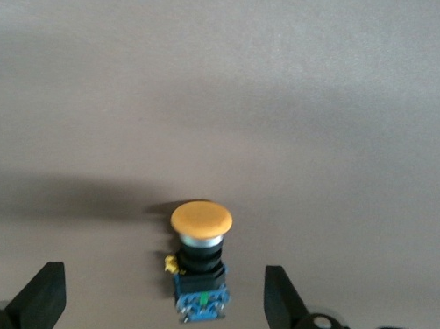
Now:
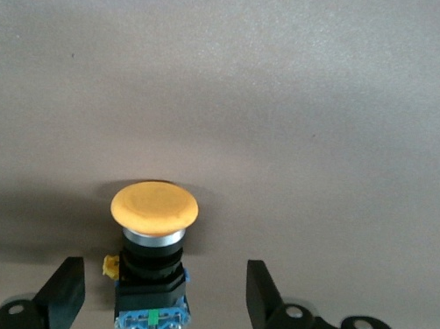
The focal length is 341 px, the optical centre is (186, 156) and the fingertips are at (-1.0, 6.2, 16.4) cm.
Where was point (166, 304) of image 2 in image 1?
[213, 289]
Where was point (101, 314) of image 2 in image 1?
[165, 300]
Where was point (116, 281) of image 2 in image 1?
[175, 274]
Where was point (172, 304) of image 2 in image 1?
[216, 289]
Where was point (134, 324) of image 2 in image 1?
[190, 304]
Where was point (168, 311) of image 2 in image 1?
[214, 294]
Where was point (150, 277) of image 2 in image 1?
[201, 269]
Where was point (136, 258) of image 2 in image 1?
[189, 256]
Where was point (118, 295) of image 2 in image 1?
[178, 283]
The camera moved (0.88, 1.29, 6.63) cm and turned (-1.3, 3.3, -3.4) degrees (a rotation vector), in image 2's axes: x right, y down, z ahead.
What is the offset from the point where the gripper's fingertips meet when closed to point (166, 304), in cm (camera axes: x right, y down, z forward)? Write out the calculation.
Same point in image 1: (213, 289)
Lens distortion: small
With the camera's turn undone = (213, 289) rotated by (1.3, -3.3, 3.4) degrees = (186, 281)
Shift in y = 281 - 304 = -23 px
Pixels from centre = 281 - 156 = 125 px
Depth = (focal length × move down - pixels from centre × move ahead) / shift = (341 × 1.29 - 125 × 6.63) / (-23) = (439.89 - 828.75) / (-23) = -388.86 / (-23) = 16.9 cm
Right of the camera = (x - centre x) × depth / focal length = (166 - 186) × 16.9 / 341 = -1.0 cm
Down from the camera = (y - centre y) × depth / focal length = (304 - 156) × 16.9 / 341 = 7.3 cm
From the fingertips = (right, down, depth) - fingertips = (-1.0, 7.3, 16.9) - (-1.0, 6.2, 16.4) = (0.0, 1.1, 0.5) cm
Would the fingertips close on that exact spot? maybe
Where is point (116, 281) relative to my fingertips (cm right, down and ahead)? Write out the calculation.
Same point in image 1: (175, 274)
Lens distortion: small
With the camera's turn undone = (175, 274) rotated by (1.3, -3.3, 3.4) degrees = (149, 264)
Shift in x = 149 - 116 = 33 px
Pixels from centre = 149 - 186 = -37 px
Depth = (focal length × move right - pixels from centre × move ahead) / shift = (341 × 0.88 - (-37) × 6.63) / 33 = (300.08 - (-245.31)) / 33 = 545.39 / 33 = 16.5 cm
Right of the camera = (x - centre x) × depth / focal length = (116 - 186) × 16.5 / 341 = -3.4 cm
Down from the camera = (y - centre y) × depth / focal length = (281 - 156) × 16.5 / 341 = 6.0 cm
From the fingertips = (right, down, depth) - fingertips = (-3.4, 6.0, 16.5) - (-1.0, 6.2, 16.4) = (-2.4, -0.2, 0.1) cm
Would the fingertips close on that exact spot? maybe
